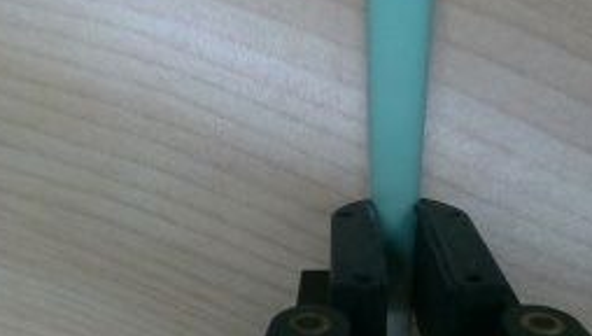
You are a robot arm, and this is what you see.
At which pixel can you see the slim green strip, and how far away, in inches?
<399, 71>, 3.5 inches

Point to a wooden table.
<68, 106>

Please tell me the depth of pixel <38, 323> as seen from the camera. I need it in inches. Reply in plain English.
I'd estimate 4.7 inches.

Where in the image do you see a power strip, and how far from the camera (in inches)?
The camera can't see the power strip from here.

